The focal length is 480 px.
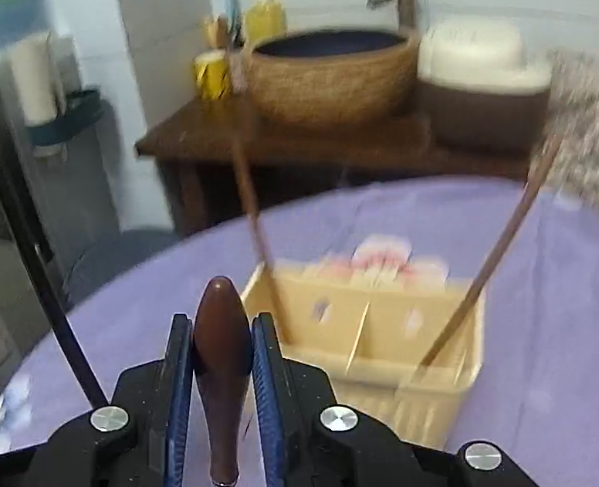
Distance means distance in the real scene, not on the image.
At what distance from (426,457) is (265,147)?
2.710 feet

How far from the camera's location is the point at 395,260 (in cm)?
54.2

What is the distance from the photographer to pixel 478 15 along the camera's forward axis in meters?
1.019

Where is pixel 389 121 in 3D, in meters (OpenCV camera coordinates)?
(0.179, -0.232, 0.892)

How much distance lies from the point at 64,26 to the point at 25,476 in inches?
43.41

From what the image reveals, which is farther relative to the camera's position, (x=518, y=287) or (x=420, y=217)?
(x=420, y=217)

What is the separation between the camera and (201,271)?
1.840 ft

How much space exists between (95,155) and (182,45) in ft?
1.164

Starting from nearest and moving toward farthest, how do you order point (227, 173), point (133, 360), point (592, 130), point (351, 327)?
point (351, 327) < point (133, 360) < point (592, 130) < point (227, 173)

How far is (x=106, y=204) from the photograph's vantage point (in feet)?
3.763

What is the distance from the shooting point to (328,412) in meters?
0.086

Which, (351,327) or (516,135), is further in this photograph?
(516,135)

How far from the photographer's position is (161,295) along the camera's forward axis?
531 millimetres

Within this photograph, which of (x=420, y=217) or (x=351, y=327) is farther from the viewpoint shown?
(x=420, y=217)

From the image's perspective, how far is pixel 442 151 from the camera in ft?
2.558

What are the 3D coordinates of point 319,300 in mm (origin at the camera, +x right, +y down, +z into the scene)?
(13, 37, 309)

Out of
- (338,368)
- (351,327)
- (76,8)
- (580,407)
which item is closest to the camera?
(338,368)

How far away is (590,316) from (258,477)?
357mm

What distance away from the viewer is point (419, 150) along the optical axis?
31.05 inches

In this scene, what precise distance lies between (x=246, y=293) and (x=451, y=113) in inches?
22.43

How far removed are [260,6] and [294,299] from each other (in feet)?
3.310

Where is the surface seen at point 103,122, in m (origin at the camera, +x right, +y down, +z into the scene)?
(-0.463, -0.288, 1.034)

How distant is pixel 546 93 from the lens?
66.8 cm
